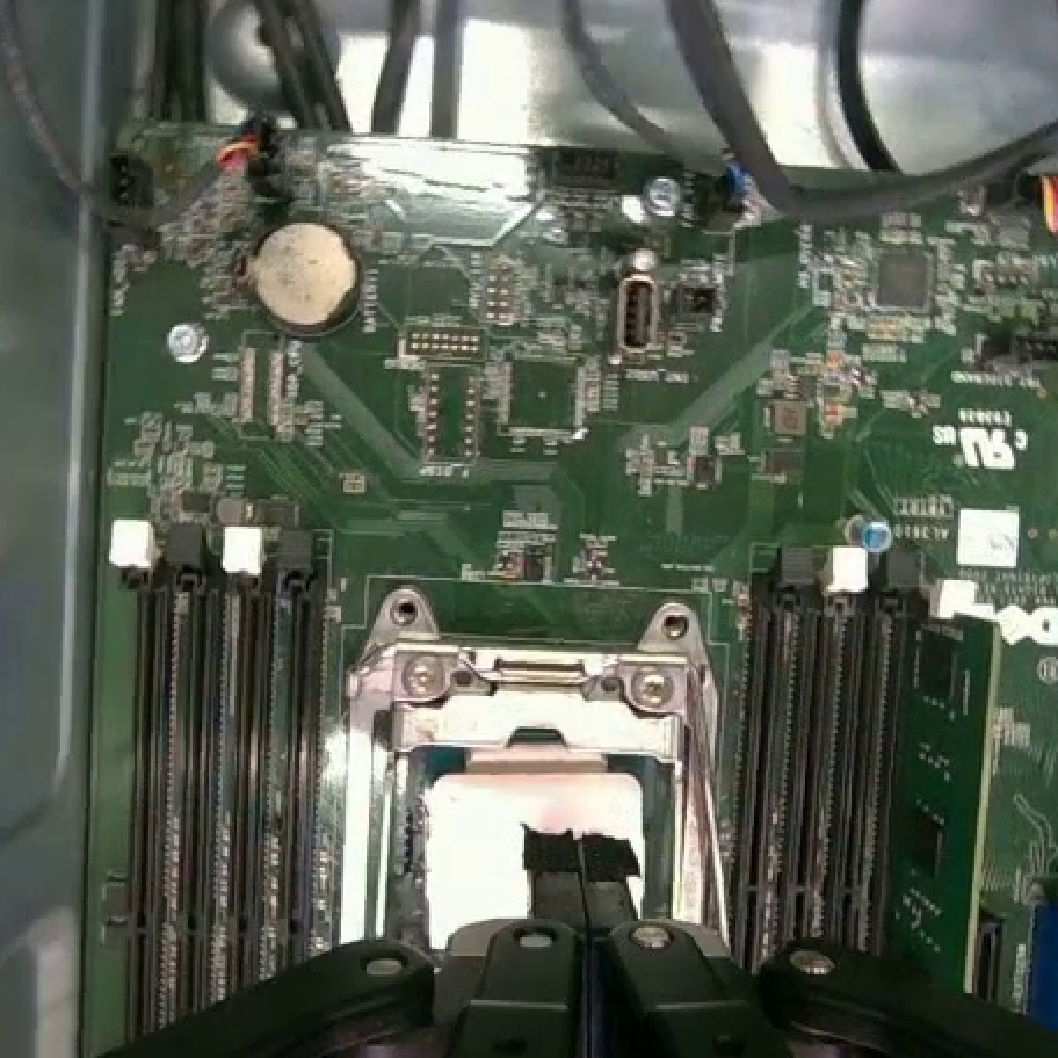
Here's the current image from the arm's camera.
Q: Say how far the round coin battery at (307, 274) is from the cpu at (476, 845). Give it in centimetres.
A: 11.8
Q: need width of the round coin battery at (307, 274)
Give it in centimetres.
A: 2.3
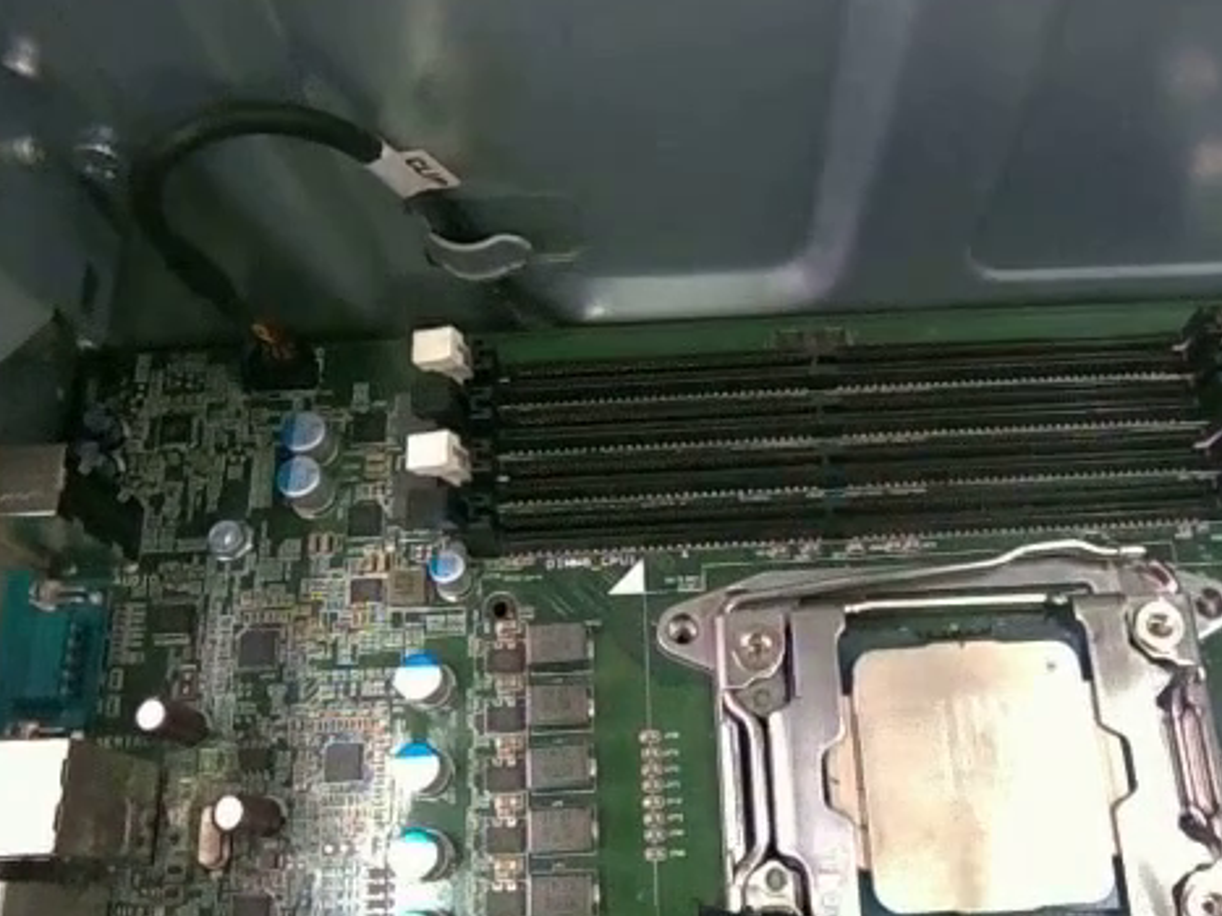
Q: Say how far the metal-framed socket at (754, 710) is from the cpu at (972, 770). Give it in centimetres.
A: 3.7
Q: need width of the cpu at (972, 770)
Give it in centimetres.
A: 4.6
